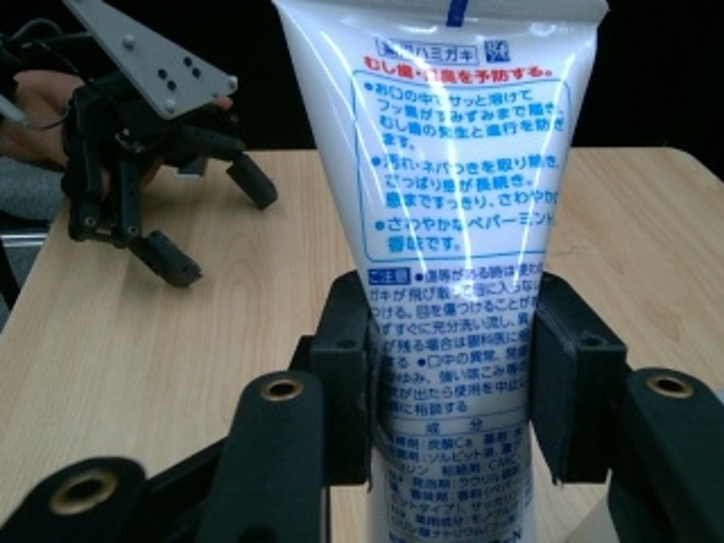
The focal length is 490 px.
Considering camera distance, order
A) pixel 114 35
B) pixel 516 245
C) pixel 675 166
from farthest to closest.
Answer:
pixel 675 166
pixel 114 35
pixel 516 245

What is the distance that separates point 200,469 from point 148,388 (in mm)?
233

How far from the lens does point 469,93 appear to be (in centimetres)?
7.9

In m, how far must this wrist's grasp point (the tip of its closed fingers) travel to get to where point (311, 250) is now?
0.26

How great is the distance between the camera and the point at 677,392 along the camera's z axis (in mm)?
64

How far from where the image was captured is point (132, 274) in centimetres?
33.7

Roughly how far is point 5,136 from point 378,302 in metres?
0.34

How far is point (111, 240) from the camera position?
0.977 ft

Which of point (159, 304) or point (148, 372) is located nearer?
point (148, 372)

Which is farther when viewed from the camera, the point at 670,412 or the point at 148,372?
the point at 148,372

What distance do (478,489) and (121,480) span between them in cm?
5.7

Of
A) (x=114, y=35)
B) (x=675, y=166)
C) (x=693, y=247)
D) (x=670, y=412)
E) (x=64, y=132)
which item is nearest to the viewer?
(x=670, y=412)

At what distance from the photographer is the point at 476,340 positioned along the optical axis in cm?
8.2

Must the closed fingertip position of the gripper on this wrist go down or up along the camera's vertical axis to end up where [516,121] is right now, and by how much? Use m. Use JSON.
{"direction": "up", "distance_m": 0.031}

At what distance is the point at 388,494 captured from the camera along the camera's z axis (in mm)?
91

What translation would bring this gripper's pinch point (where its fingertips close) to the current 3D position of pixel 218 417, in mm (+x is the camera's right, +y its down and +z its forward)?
(-93, 70, 153)

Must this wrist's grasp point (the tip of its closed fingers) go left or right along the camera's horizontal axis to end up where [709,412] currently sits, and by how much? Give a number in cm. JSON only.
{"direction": "right", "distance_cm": 2.6}

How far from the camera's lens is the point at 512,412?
85 mm

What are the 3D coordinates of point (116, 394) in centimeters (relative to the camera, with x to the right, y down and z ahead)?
(-13.0, 6.6, 27.3)

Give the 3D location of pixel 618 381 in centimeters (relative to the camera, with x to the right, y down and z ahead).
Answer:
(3.8, 1.6, 7.0)

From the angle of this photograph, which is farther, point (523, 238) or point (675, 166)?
point (675, 166)

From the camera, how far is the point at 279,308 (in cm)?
32.0

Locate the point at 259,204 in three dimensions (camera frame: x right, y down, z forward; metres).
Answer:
(-0.079, -0.052, 0.389)

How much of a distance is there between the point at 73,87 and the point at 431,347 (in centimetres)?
31.7

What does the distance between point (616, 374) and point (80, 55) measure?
1.076ft

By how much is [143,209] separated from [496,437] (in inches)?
14.35

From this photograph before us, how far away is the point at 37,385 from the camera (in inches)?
10.83
